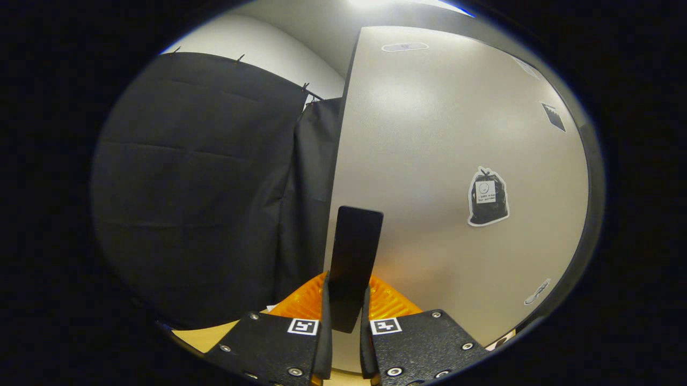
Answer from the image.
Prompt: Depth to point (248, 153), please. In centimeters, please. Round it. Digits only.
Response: 42

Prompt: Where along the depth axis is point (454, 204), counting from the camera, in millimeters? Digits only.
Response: 127

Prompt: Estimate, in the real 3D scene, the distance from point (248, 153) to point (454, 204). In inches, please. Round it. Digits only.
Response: 19

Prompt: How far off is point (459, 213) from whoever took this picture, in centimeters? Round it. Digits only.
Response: 13

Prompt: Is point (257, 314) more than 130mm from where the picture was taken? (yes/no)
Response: no

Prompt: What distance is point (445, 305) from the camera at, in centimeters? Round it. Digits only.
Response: 12

